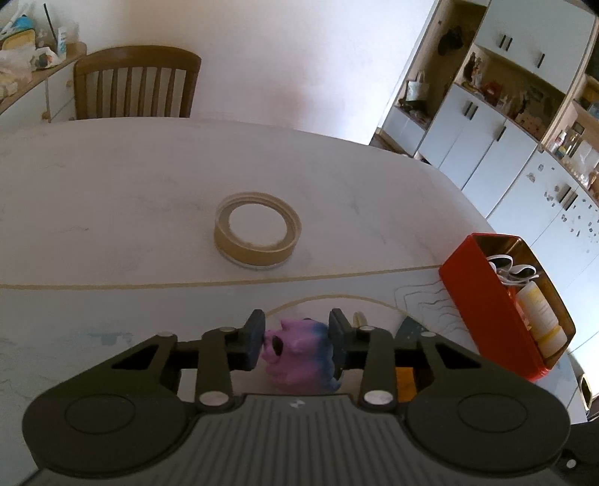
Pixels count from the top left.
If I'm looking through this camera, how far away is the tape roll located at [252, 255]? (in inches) 8.7
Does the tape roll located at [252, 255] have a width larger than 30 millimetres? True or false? true
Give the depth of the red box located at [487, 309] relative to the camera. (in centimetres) 23.6
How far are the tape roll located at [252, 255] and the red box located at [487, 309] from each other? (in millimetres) 239
